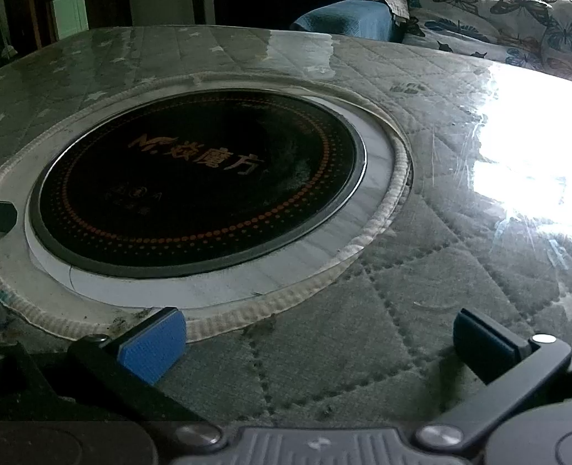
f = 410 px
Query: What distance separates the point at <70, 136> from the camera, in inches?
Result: 12.6in.
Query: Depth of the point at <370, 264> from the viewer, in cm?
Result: 18.5cm.
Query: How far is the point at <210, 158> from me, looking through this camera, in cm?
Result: 27.4cm.
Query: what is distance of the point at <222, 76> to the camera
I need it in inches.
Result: 15.7in.
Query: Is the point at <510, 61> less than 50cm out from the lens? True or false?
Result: False.
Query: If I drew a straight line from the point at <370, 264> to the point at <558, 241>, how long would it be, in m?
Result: 0.108m.
